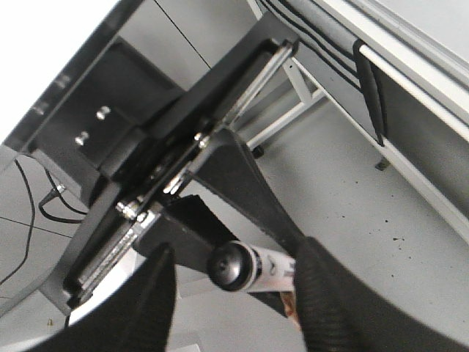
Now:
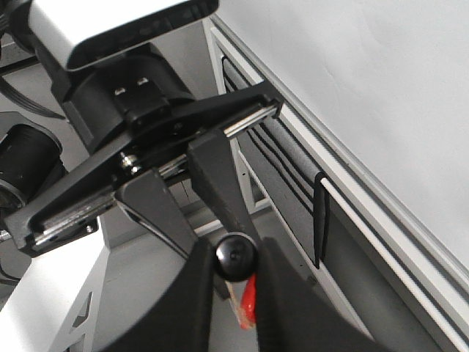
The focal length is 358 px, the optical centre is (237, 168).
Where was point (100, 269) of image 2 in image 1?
hidden
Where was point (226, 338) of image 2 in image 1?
[310, 228]
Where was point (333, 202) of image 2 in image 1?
[379, 71]
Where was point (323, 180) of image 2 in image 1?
[362, 48]
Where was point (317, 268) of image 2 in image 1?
[382, 146]
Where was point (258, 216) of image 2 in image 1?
[317, 109]
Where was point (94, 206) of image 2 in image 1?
moved
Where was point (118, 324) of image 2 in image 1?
hidden
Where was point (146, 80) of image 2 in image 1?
moved
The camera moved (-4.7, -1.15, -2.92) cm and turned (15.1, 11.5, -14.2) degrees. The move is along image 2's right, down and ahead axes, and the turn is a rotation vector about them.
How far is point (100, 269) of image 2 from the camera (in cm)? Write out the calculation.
Match in image 1: hidden, so can't triangulate
Depth by eye ≈ 49.3 cm
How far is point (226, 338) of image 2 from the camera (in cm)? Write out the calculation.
Match in image 1: (310, 228)
Lens distortion: small
Corrected for the turn = (310, 228) rotated by (-15.1, -11.5, 14.2) degrees = (210, 338)
Shift in x = 210 - 226 = -16 px
Pixels from centre = 210 - 237 = -27 px
Depth = (focal length × move right - pixels from centre × move ahead) / shift = (358 × (-4.7) - (-27) × (-2.92)) / (-16) = (-1682.6 - 78.84) / (-16) = -1761.44 / (-16) = 110.1 cm
